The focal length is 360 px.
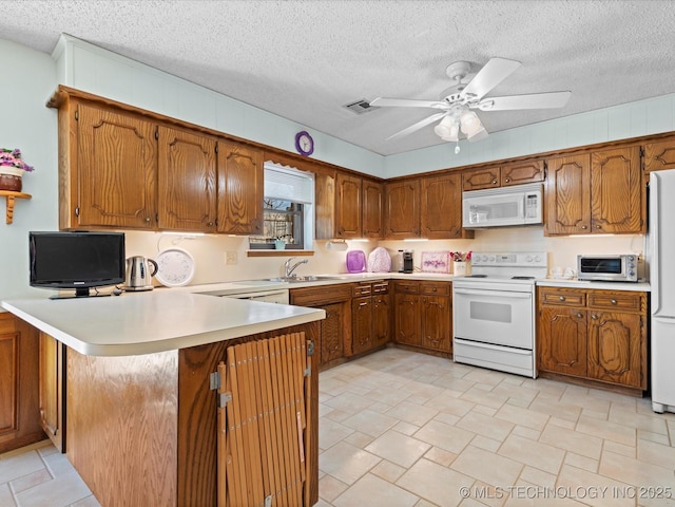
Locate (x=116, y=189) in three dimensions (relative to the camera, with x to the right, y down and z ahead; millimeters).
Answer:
(-1469, -424, 2412)

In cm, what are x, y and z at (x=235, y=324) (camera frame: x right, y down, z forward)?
(-36, 25, 128)

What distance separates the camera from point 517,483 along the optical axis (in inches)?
73.4

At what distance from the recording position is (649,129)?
3.08 meters

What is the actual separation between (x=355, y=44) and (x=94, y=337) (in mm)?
2167

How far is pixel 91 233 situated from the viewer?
230 cm

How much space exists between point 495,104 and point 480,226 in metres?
1.85

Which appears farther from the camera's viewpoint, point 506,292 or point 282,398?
point 506,292

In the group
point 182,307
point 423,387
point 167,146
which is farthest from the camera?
point 423,387

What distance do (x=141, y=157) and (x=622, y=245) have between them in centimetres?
422

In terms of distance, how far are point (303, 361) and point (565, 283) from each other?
2.79 m

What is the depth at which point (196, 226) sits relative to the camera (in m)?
2.84

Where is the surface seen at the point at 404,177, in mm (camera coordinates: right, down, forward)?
(869, -979, 4707)

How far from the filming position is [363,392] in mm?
3080

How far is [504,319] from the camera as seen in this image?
3.57 m

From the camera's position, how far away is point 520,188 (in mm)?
3768

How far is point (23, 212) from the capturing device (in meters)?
2.32

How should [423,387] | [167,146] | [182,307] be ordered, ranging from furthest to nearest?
[423,387] > [167,146] > [182,307]

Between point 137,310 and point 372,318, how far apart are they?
2853 millimetres

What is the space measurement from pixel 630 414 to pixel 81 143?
13.8 ft

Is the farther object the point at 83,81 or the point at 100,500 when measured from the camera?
the point at 83,81

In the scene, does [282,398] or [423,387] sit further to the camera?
[423,387]

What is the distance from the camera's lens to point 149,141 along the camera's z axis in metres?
2.58
